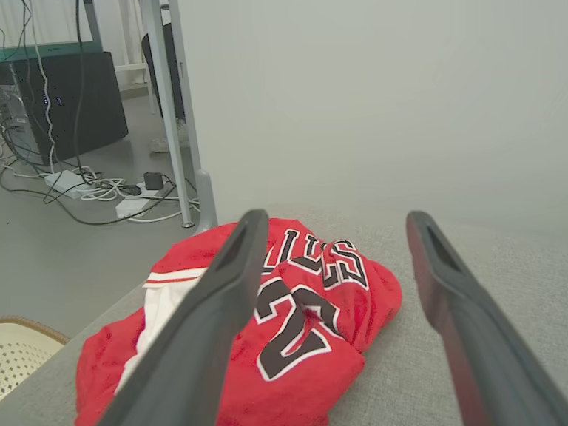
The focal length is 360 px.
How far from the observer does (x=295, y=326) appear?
0.802ft

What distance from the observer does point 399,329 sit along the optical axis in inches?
10.70

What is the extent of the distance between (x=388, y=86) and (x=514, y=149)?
0.256 metres

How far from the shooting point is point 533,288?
29.5 cm

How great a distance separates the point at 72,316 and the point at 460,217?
0.864m

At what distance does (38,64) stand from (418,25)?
5.101 ft

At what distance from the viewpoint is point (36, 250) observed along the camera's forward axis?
113.9 centimetres

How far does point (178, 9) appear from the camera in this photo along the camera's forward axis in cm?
79.1

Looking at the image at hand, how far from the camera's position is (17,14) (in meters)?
1.596

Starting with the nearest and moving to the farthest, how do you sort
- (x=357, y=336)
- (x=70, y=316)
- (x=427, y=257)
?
1. (x=427, y=257)
2. (x=357, y=336)
3. (x=70, y=316)

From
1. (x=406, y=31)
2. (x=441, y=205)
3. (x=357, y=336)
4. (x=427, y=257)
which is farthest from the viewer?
(x=441, y=205)

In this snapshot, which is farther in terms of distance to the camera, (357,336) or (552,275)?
(552,275)

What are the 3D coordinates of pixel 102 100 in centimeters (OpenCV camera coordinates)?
(-84.1, -53.3, 184.2)

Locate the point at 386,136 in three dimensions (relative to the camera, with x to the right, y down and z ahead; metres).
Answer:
(0.203, -0.151, 0.690)

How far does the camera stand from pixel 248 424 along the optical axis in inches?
7.40

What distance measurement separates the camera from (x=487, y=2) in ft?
1.686

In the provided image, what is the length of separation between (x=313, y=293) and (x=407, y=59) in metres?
0.524

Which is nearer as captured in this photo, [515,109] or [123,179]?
[515,109]

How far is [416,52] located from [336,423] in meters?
0.594

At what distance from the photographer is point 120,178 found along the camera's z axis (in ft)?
4.910

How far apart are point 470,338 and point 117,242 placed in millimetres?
1199

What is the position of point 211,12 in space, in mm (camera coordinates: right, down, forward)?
(-148, -412, 761)

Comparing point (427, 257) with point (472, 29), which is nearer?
point (427, 257)
